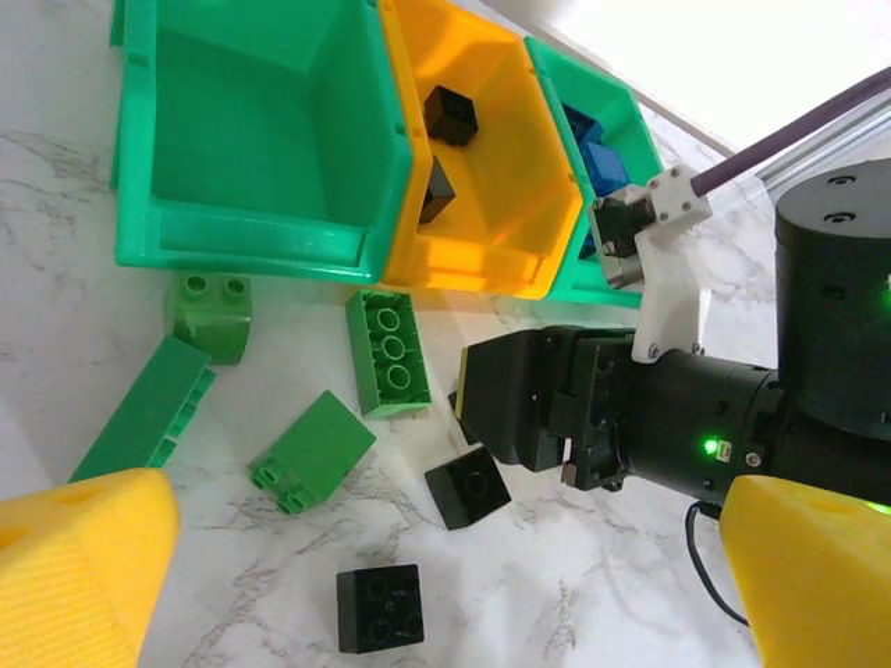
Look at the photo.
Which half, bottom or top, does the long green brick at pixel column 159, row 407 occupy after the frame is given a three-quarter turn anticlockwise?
top

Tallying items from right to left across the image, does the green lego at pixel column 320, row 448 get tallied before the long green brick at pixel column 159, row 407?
yes

